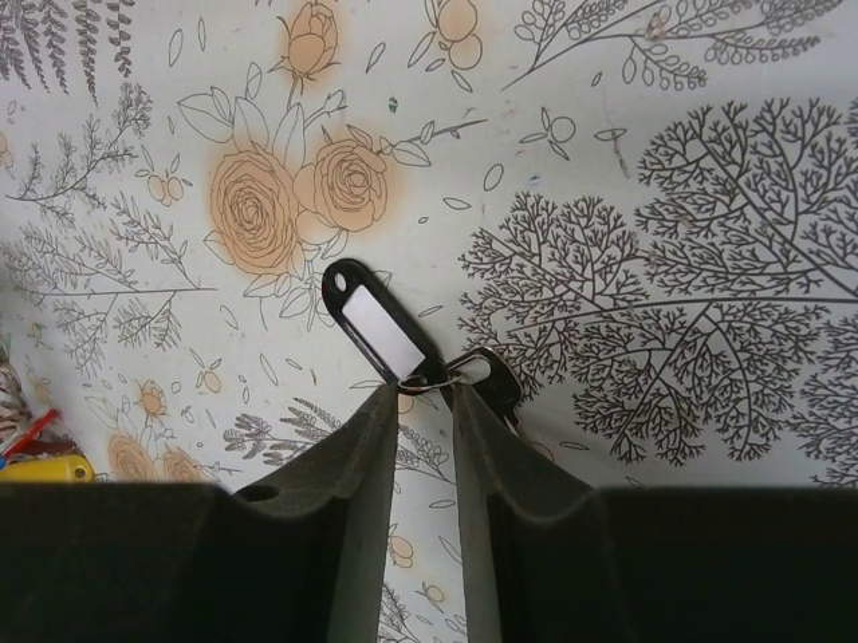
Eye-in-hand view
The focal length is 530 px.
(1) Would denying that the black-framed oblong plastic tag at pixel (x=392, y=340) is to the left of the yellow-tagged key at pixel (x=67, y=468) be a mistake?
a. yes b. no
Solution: b
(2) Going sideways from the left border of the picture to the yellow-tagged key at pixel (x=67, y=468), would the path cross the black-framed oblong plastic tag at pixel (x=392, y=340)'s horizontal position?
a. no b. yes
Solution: a
